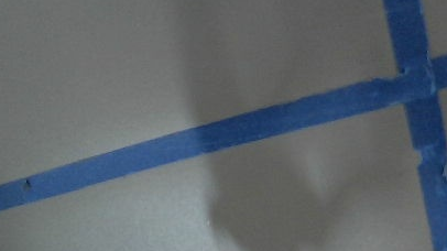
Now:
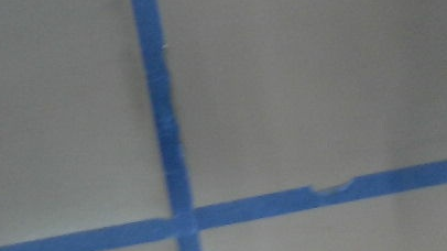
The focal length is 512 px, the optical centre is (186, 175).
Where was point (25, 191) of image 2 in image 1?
[198, 57]
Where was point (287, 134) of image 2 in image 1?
out of view
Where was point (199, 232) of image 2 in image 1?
[441, 92]
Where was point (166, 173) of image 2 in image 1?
[393, 9]
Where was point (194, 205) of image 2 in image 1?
[430, 54]
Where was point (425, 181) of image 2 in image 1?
out of view
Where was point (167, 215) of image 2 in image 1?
[392, 70]
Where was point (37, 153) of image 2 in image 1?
[211, 3]
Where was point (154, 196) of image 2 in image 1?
[375, 45]
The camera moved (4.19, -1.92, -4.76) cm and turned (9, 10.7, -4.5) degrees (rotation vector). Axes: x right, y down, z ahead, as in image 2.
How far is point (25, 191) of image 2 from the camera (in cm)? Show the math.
Match in image 1: (198, 57)
Lens distortion: small
Without the rotation = (198, 57) rotated by (-9, -10.7, 4.5) degrees = (108, 136)
Shift in x = 108 − 25 = 83 px
Pixels from centre = 108 − 186 = -78 px
Depth = (focal length × move right − pixels from centre × move ahead) / shift = (512 × 4.19 − (-78) × (-4.76)) / 83 = (2145.28 − 371.28) / 83 = 1774 / 83 = 21.4 cm
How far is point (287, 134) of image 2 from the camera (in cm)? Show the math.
Match in image 1: out of view, so can't triangulate
Depth ≈ 20.7 cm
